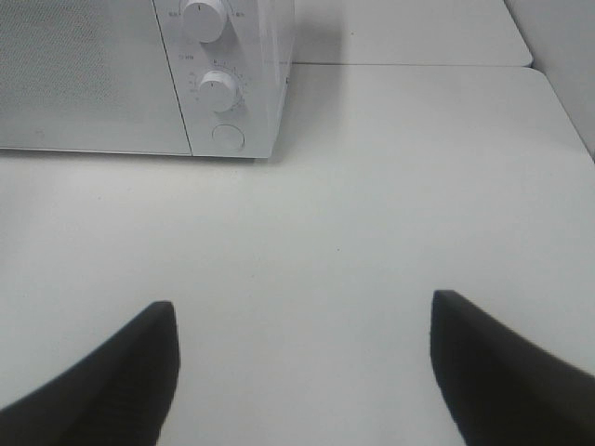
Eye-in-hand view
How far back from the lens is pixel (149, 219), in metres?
I'd estimate 0.493 m.
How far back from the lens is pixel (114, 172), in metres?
I'd estimate 0.547 m.
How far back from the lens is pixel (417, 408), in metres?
I'd estimate 0.352 m.
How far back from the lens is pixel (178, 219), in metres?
I'd estimate 0.492 m.
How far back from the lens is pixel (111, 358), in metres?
I'd estimate 0.087 m.
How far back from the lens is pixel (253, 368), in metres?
I'd estimate 0.376 m.
